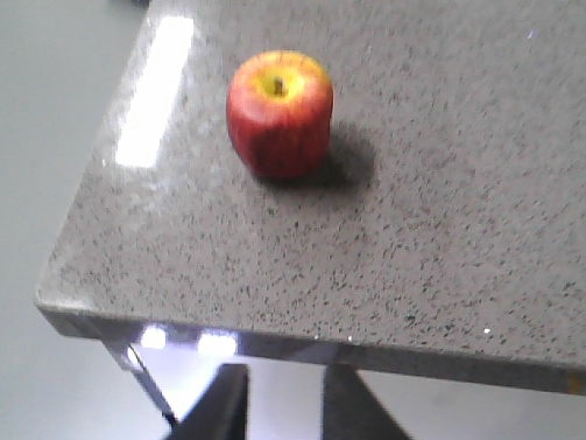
* **the apple at (280, 111) width estimate:** 2.4 inches
* **depth to the apple at (280, 111):** 12.6 inches
* **straight-line distance the counter at (475, 234) to the apple at (280, 111):** 5.5 inches
* **the counter at (475, 234) depth value:** 13.7 inches
